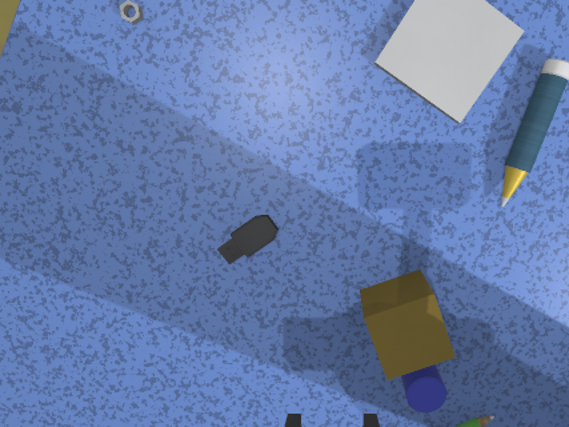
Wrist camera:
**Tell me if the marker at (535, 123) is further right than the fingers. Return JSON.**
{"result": true}

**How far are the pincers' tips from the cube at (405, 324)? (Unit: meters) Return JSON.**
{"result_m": 0.098}

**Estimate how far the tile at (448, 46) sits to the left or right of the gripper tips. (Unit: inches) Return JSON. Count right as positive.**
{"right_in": 2.5}

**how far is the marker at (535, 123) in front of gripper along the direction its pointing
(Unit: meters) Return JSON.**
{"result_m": 0.114}

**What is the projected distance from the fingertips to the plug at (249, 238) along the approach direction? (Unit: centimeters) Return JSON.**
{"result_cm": 12.1}

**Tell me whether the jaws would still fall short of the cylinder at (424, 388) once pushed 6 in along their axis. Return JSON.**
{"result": false}

